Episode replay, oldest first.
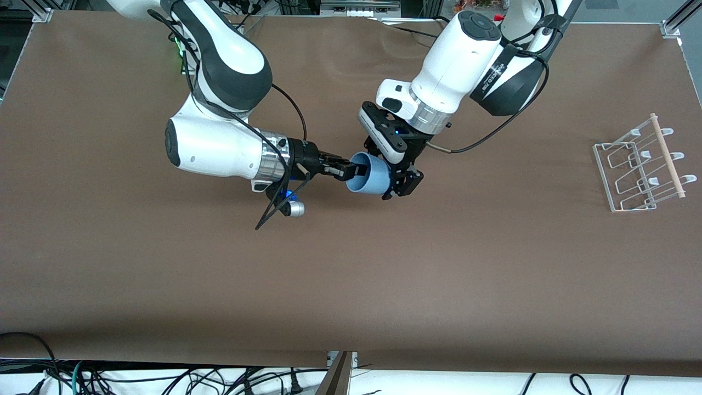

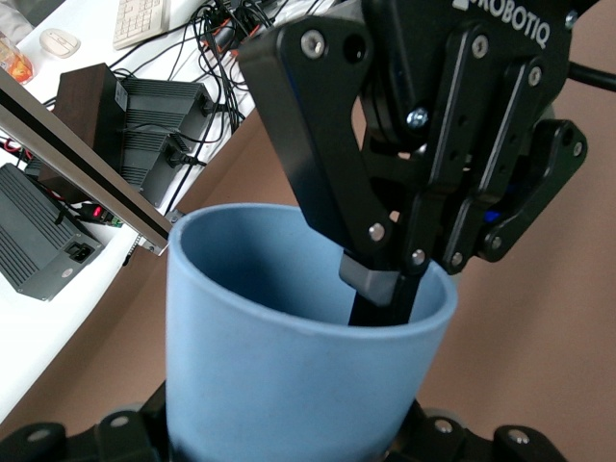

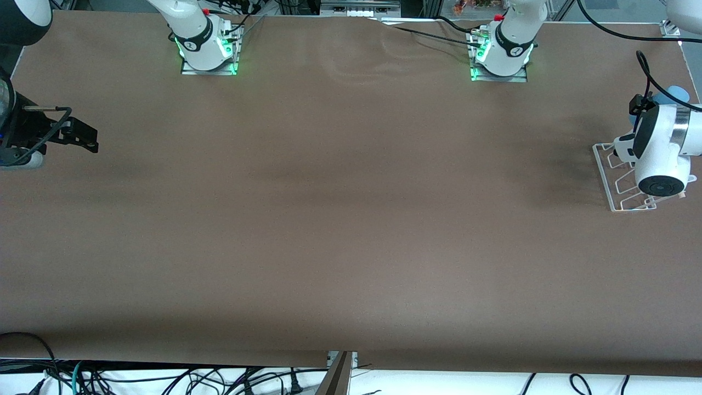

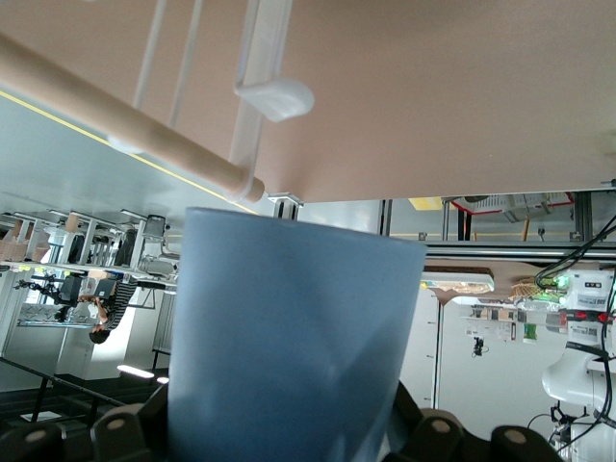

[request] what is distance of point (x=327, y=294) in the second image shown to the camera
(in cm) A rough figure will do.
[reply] About 15 cm.
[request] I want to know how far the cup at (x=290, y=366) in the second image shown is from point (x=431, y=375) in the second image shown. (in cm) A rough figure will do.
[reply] About 41 cm.
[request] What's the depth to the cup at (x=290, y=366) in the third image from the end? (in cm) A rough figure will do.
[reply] About 10 cm.
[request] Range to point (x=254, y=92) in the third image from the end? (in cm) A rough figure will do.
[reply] About 9 cm.
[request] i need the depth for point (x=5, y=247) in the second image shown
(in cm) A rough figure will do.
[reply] About 57 cm.
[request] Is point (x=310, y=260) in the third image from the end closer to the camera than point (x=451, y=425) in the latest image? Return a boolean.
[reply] False
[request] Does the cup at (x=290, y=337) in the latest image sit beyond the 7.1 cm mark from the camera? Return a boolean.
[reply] True
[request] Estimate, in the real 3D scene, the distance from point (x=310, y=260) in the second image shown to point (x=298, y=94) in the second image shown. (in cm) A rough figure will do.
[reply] About 8 cm.
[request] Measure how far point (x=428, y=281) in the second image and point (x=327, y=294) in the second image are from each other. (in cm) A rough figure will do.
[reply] About 4 cm.
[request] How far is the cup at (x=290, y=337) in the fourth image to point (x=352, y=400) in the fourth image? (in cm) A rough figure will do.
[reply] About 4 cm.
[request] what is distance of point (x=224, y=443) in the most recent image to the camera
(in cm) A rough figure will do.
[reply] About 13 cm.
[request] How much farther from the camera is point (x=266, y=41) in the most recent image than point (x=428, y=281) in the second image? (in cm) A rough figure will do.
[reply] 3 cm.
